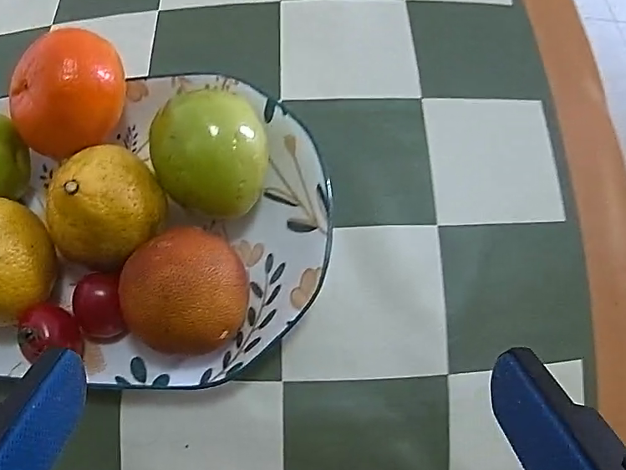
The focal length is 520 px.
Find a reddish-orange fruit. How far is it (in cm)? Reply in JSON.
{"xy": [185, 285], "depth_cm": 19.1}
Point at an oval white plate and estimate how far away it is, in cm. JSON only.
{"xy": [282, 239], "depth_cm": 24.4}
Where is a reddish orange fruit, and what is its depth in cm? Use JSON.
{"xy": [69, 84], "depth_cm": 21.5}
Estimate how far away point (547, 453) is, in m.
0.08
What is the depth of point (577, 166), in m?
0.26
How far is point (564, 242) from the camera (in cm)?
24.8
